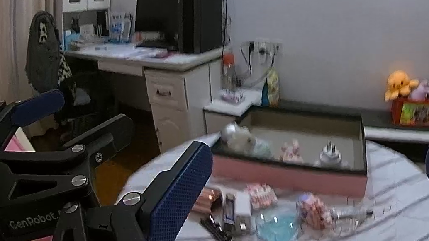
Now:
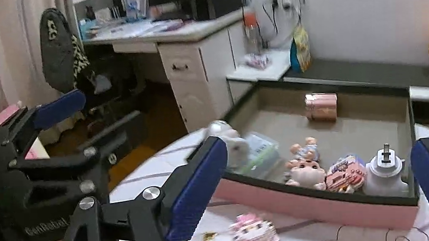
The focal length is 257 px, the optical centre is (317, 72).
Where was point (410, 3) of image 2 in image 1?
[370, 55]
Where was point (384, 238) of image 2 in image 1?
[345, 201]
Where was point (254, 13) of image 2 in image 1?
[231, 53]
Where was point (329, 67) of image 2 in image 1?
[295, 107]
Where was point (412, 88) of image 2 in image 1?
[367, 128]
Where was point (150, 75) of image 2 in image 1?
[125, 98]
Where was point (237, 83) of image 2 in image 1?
[213, 114]
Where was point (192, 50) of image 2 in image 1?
[177, 79]
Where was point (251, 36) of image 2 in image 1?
[227, 73]
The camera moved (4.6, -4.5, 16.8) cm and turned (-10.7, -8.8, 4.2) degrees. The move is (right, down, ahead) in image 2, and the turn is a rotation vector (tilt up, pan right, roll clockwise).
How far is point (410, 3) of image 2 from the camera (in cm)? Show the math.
Match in image 1: (370, 55)
Lens distortion: too large to triangulate
Depth by eye ≈ 121.1 cm
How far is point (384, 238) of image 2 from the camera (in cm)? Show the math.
Match in image 1: (345, 201)
Lens distortion: too large to triangulate
Depth by eye ≈ 22.0 cm
